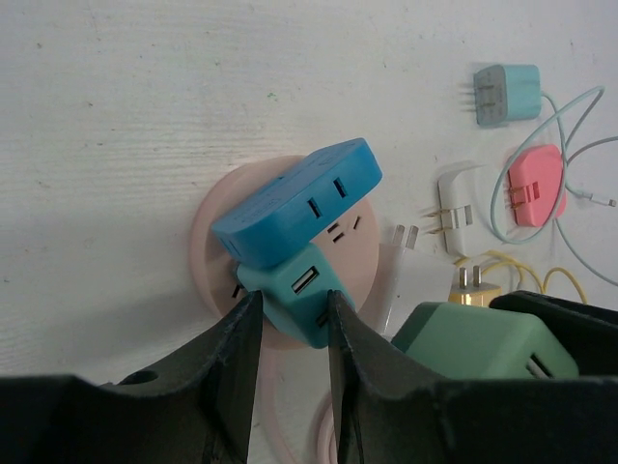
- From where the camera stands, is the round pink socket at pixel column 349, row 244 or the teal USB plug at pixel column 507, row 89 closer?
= round pink socket
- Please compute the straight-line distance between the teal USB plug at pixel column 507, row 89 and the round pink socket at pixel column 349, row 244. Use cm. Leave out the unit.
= 17.3
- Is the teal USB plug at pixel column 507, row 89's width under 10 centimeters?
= Yes
